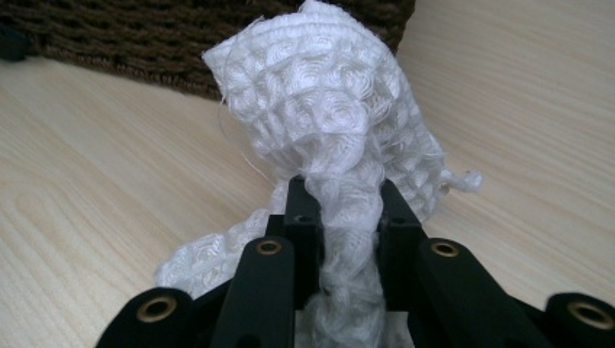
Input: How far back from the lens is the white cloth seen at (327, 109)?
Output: 8.3 cm
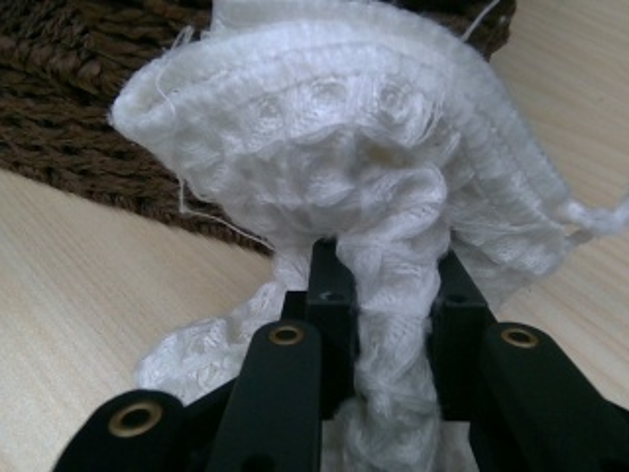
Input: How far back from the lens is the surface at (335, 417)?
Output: 7.9 cm
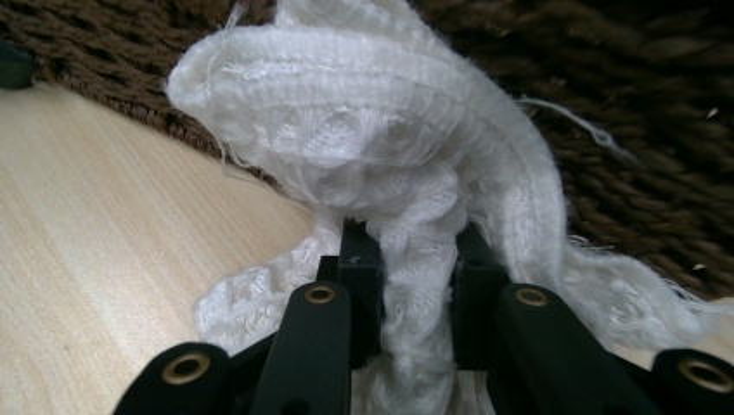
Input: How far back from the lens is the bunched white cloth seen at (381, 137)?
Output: 7.7 cm
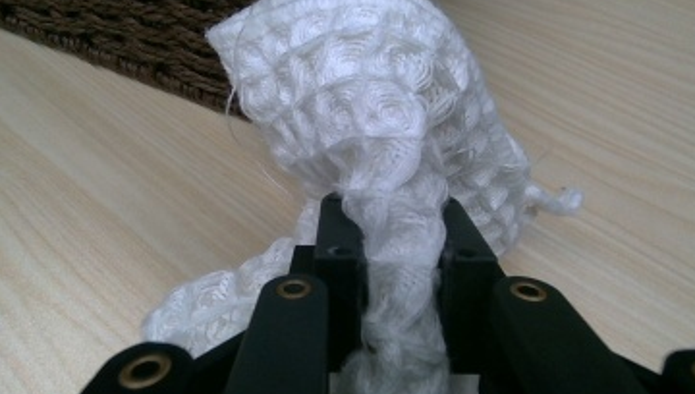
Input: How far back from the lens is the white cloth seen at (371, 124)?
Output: 8.2 cm
